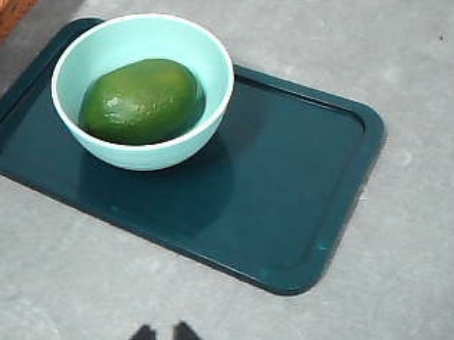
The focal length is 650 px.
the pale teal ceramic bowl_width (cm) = 11.5
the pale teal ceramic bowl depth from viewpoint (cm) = 43.0
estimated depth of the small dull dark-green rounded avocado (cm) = 42.2
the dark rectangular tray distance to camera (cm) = 42.4
